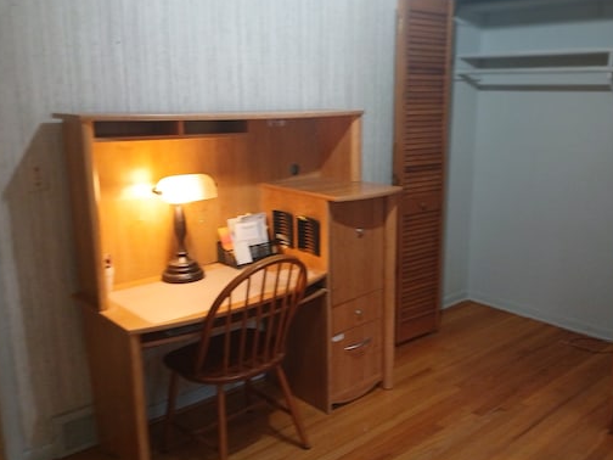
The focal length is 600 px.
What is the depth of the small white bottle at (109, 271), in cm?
238.3
